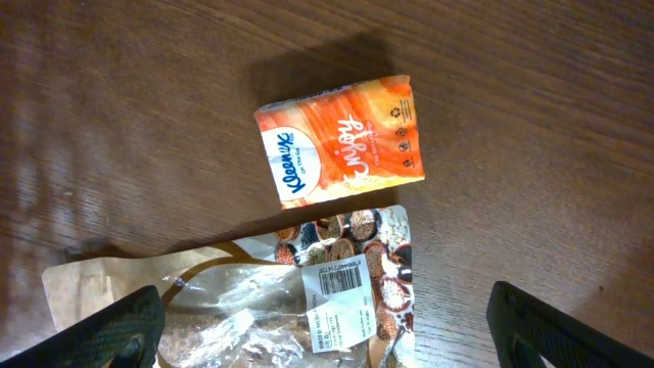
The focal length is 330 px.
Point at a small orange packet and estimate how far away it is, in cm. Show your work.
Pixel: (339, 133)
Endpoints: (268, 158), (416, 125)
Apparent size = sqrt((416 - 268)^2 + (158 - 125)^2) = 152 px
Real size: about 7.2 cm
Distance from the camera = focal length * real size / apparent size = 330 * 7.2 / 152 = 15.6 cm
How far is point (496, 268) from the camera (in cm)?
20.7
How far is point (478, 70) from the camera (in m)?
0.174
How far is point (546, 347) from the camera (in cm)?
7.1
